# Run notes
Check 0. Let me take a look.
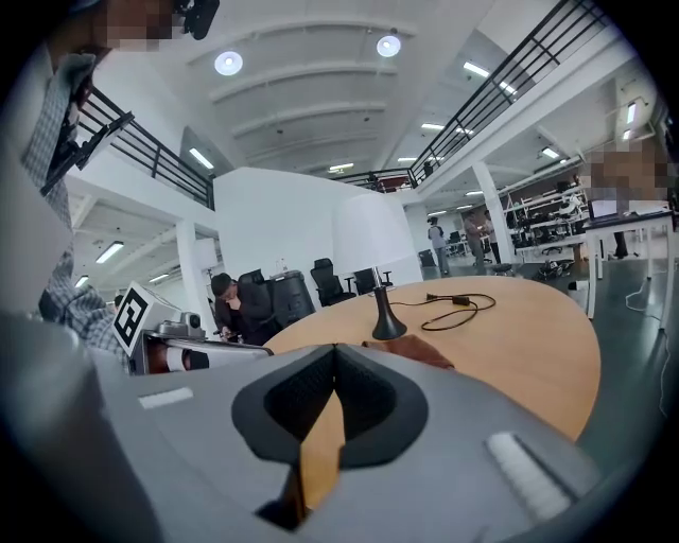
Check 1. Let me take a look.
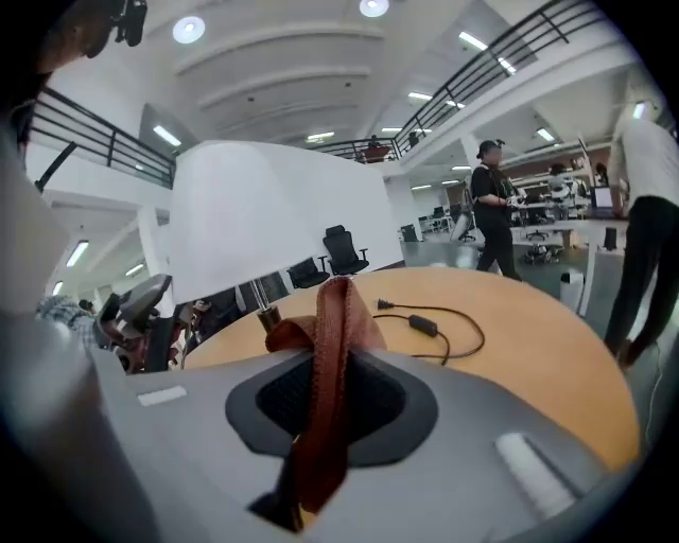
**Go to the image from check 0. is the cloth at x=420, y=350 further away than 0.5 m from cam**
No

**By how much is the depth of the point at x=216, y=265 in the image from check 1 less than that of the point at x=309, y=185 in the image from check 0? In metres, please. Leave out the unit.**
2.79

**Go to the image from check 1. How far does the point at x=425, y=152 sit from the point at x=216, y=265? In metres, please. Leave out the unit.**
4.65

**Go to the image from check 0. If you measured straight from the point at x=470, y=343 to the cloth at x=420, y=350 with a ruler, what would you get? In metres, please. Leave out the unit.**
0.10

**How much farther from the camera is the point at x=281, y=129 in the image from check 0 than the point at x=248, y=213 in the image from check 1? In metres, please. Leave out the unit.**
3.47

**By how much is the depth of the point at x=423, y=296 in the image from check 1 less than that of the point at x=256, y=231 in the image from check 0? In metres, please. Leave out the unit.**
2.41

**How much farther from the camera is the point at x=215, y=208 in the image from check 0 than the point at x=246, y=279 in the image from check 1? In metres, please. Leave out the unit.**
2.63

